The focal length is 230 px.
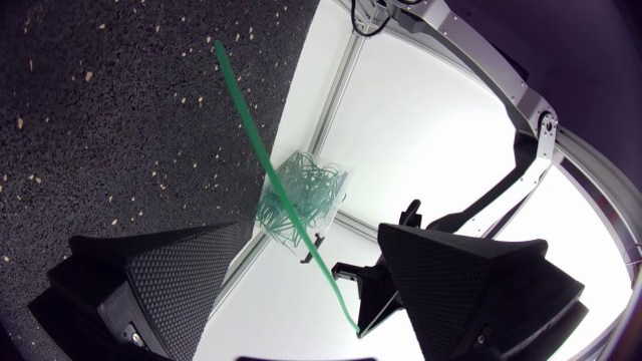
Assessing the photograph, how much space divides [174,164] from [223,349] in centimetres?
51.8

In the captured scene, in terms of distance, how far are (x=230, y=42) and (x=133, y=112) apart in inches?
4.34

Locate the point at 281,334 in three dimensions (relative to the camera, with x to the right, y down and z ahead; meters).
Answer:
(-0.082, 0.451, 0.499)

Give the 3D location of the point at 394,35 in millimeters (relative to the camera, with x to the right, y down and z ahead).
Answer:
(239, -385, 545)

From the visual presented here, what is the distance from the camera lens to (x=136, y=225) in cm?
16.7

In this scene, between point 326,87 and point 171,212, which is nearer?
point 171,212

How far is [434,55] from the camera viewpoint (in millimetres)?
532

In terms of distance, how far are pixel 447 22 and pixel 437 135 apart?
0.52 m

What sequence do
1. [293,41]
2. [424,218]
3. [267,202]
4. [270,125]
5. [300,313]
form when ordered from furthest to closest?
1. [424,218]
2. [300,313]
3. [267,202]
4. [270,125]
5. [293,41]

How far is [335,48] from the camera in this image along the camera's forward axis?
521mm

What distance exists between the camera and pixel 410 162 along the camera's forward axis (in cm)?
73.3

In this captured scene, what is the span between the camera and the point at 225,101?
0.23 m

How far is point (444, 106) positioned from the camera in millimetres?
607

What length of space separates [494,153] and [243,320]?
3.060 ft

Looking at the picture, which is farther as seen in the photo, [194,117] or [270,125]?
[270,125]

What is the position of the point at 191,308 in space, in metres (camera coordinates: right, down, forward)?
(-0.043, 0.050, 0.062)

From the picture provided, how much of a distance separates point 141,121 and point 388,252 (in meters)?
0.18

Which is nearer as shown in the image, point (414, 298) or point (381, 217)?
point (414, 298)

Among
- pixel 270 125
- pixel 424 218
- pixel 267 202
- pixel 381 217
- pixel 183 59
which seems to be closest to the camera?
pixel 183 59

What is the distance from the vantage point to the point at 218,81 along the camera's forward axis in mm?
198

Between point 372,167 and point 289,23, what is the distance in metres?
0.62

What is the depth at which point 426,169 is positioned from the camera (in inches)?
28.28

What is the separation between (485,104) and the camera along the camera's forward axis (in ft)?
1.79
